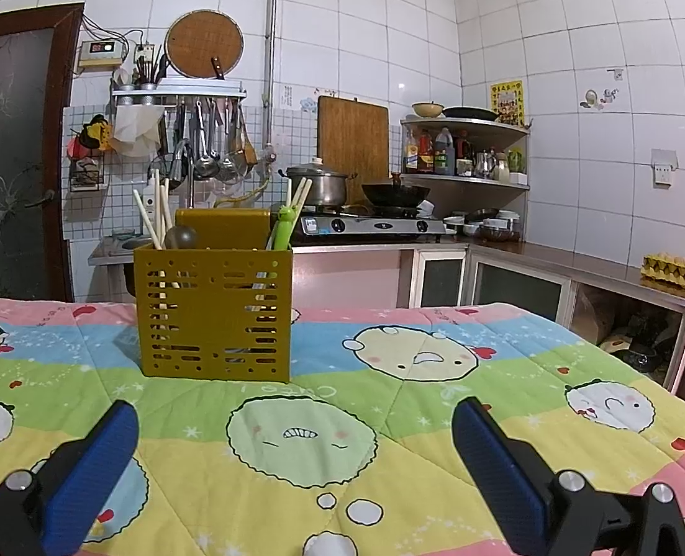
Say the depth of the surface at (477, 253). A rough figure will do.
approx. 1.7 m
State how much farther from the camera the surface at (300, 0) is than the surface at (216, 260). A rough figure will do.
approx. 1.3 m
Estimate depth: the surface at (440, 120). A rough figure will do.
approx. 1.9 m
